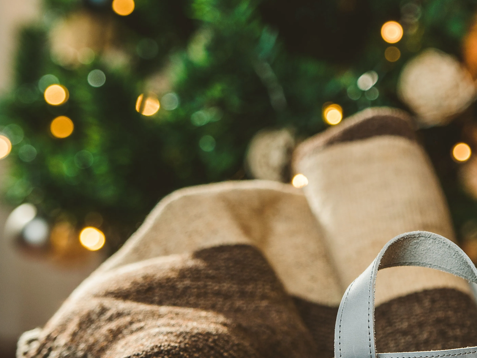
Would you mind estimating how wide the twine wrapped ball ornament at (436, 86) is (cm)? Around 8.1 cm across.
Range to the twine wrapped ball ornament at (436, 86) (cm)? Roughly 98.9 cm from the viewpoint.
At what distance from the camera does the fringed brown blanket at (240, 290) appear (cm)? Somewhere near 74.5 cm.
